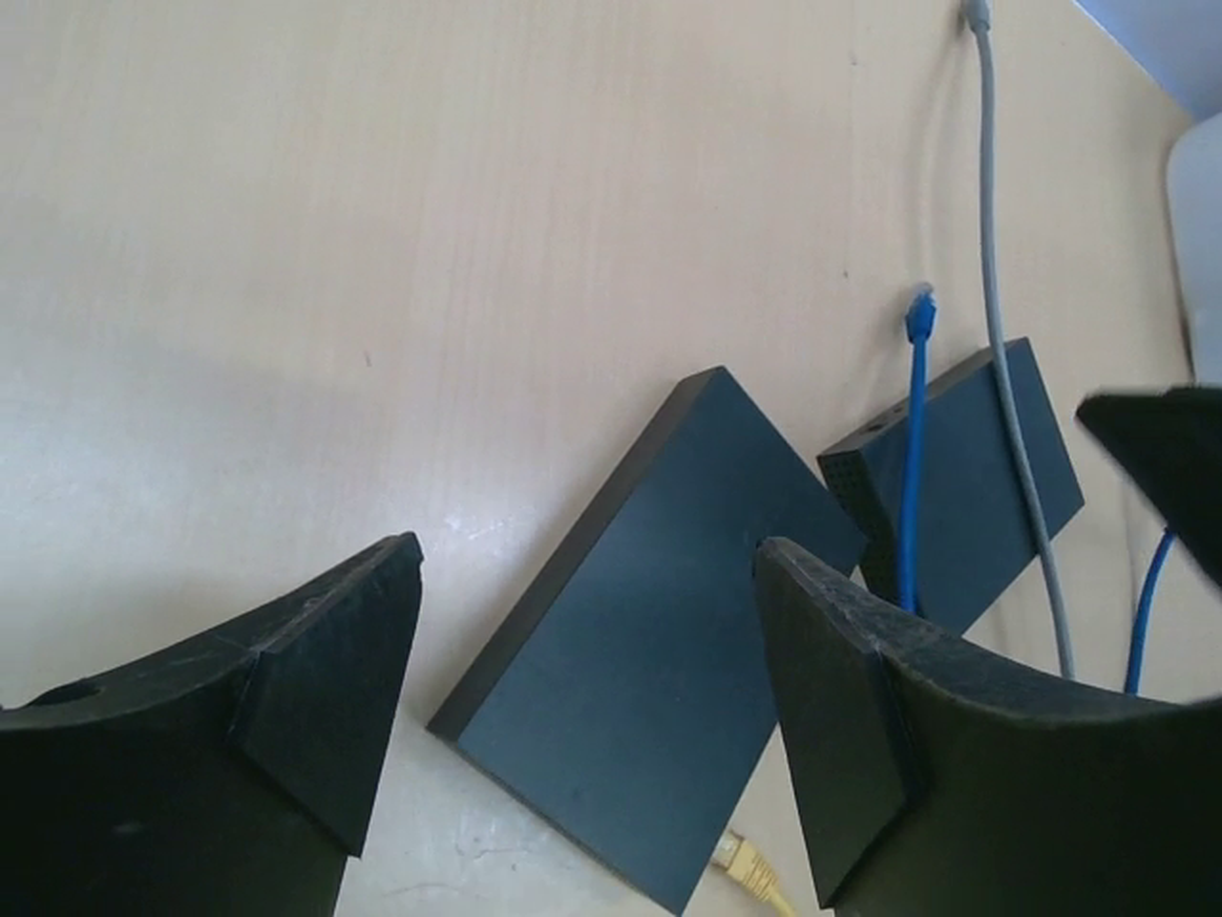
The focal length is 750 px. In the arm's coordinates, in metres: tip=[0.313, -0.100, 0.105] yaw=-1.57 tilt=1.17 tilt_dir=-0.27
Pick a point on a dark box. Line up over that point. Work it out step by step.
Dark box: at (613, 705)
Where the gripper would land: (431, 576)
Gap right in the image ≈ 0.054 m
Gap up in the image ≈ -0.040 m
Image right, in the arm's axes = (cos(yaw), sin(yaw)) = (cos(-1.57), sin(-1.57)) = (0.001, -1.000)
Image up, in the arm's axes = (-sin(yaw), cos(yaw)) = (1.000, 0.001)
Move = gap right × image right + gap up × image up = 0.054 × (0.001, -1.000) + (-0.040) × (1.000, 0.001) = (-0.040, -0.054) m
Goal = tip + move = (0.313, -0.100) + (-0.040, -0.054) = (0.273, -0.154) m
Length of the move = √((-0.040)² + (-0.054)²) = 0.067 m
Lined up before the move (within 0.02 m)? 0.067 ≥ 0.02, so no
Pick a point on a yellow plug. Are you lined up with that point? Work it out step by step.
Yellow plug: at (736, 854)
Where the gripper would land: (431, 576)
Gap right in the image ≈ 0.109 m
Gap up in the image ≈ -0.094 m
Image right, in the arm's axes = (cos(yaw), sin(yaw)) = (cos(-1.57), sin(-1.57)) = (0.001, -1.000)
Image up, in the arm's axes = (-sin(yaw), cos(yaw)) = (1.000, 0.001)
Move = gap right × image right + gap up × image up = 0.109 × (0.001, -1.000) + (-0.094) × (1.000, 0.001) = (-0.094, -0.109) m
Goal = tip + move = (0.313, -0.100) + (-0.094, -0.109) = (0.219, -0.209) m
Length of the move = √((-0.094)² + (-0.109)²) = 0.144 m
Lined up (within 0.02 m)? 0.144 ≥ 0.02, so no
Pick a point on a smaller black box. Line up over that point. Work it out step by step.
Smaller black box: at (974, 530)
Where the gripper would land: (431, 576)
Gap right in the image ≈ 0.246 m
Gap up in the image ≈ 0.026 m
Image right, in the arm's axes = (cos(yaw), sin(yaw)) = (cos(-1.57), sin(-1.57)) = (0.001, -1.000)
Image up, in the arm's axes = (-sin(yaw), cos(yaw)) = (1.000, 0.001)
Move = gap right × image right + gap up × image up = 0.246 × (0.001, -1.000) + 0.026 × (1.000, 0.001) = (0.026, -0.246) m
Goal = tip + move = (0.313, -0.100) + (0.026, -0.246) = (0.339, -0.346) m
Length of the move = √(0.026² + (-0.246)²) = 0.247 m
Lined up before the move (within 0.02 m)? 0.247 ≥ 0.02, so no
